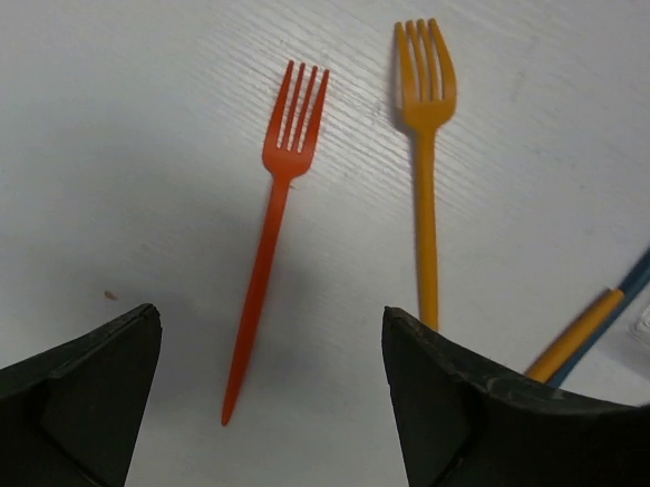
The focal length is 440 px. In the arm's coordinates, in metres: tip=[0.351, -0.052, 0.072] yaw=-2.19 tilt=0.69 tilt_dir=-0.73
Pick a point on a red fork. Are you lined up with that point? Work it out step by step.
Red fork: pixel (272, 241)
Spot straight below the gripper: (264, 276)
Offset right in the picture ≈ 0.004 m
Offset up in the picture ≈ 0.017 m
Picture right, in the arm's axes = (cos(yaw), sin(yaw)) = (cos(-2.19), sin(-2.19)) = (-0.580, -0.814)
Picture up, in the arm's axes = (-sin(yaw), cos(yaw)) = (0.814, -0.580)
Move = offset right * picture right + offset up * picture up = 0.004 * (-0.580, -0.814) + 0.017 * (0.814, -0.580) = (0.012, -0.013) m
Target = tip + move = (0.351, -0.052) + (0.012, -0.013) = (0.363, -0.065) m
Distance to move = sqrt(0.012^2 + (-0.013)^2) = 0.018 m
Lined up (within 0.02 m)? 0.018 < 0.02, so yes
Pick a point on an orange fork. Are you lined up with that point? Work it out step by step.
Orange fork: pixel (425, 163)
Spot straight below the gripper: (264, 276)
Offset right in the picture ≈ 0.074 m
Offset up in the picture ≈ 0.053 m
Picture right, in the arm's axes = (cos(yaw), sin(yaw)) = (cos(-2.19), sin(-2.19)) = (-0.580, -0.814)
Picture up, in the arm's axes = (-sin(yaw), cos(yaw)) = (0.814, -0.580)
Move = offset right * picture right + offset up * picture up = 0.074 * (-0.580, -0.814) + 0.053 * (0.814, -0.580) = (0.000, -0.091) m
Target = tip + move = (0.351, -0.052) + (0.000, -0.091) = (0.351, -0.143) m
Distance to move = sqrt(0.000^2 + (-0.091)^2) = 0.091 m
Lined up (within 0.02 m)? 0.091 >= 0.02, so no
